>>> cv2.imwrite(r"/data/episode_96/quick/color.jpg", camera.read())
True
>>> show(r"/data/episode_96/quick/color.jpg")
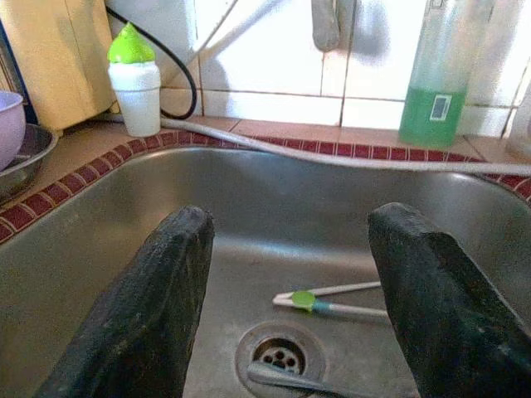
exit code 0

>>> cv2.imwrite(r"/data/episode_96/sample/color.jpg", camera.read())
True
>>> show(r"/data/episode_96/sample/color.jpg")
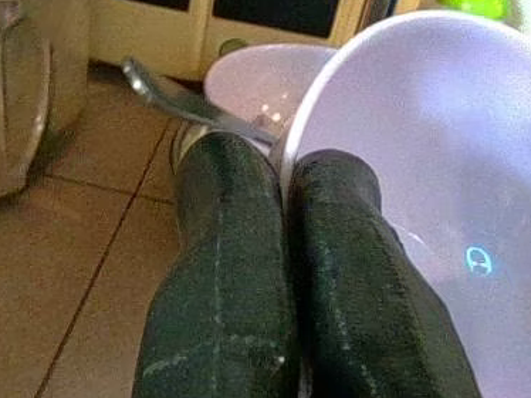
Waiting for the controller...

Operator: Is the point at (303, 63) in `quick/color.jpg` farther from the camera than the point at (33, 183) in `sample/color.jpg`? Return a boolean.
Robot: true
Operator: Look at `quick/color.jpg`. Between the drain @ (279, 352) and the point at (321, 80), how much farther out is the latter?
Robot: 3.2in
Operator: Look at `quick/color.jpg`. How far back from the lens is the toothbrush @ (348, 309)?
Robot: 14.4in
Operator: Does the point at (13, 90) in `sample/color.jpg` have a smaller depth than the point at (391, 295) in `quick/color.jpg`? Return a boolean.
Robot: false
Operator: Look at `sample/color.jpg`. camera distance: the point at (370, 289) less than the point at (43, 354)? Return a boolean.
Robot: true
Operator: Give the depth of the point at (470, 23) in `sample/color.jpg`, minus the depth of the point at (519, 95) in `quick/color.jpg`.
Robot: -9.0in
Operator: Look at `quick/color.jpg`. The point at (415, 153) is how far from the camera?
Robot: 14.4in
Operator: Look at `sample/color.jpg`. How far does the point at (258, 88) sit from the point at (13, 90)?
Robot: 4.9in
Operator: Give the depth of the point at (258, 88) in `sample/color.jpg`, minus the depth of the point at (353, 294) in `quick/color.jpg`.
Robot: -3.3in
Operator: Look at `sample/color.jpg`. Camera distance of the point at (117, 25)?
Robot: 13.3in
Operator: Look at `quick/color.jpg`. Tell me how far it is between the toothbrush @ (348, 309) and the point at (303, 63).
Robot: 11.7in
